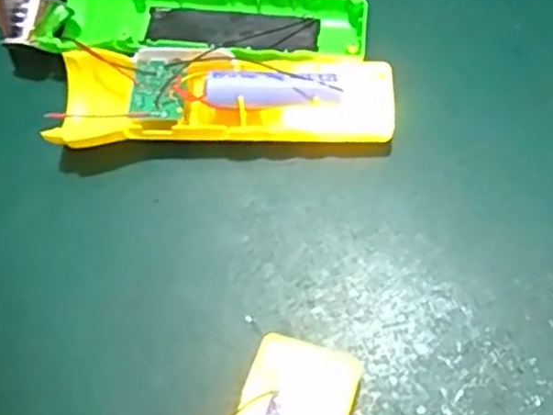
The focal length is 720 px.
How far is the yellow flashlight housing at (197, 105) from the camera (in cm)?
35.9
